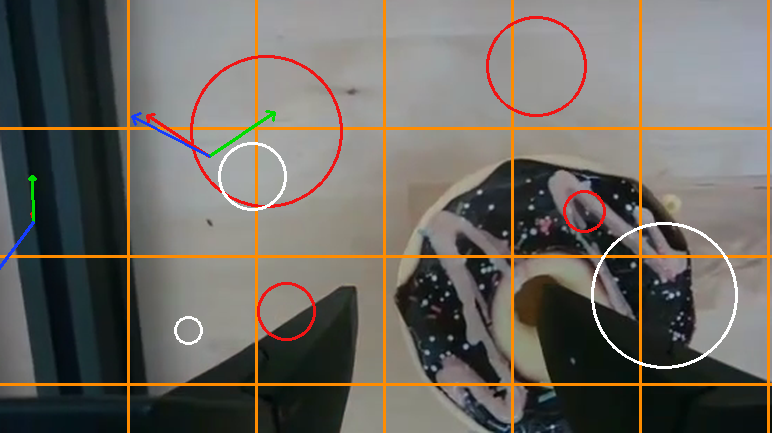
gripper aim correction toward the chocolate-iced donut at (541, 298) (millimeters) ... right 20, up 4
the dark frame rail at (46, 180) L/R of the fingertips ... left
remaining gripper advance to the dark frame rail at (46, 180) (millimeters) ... 33
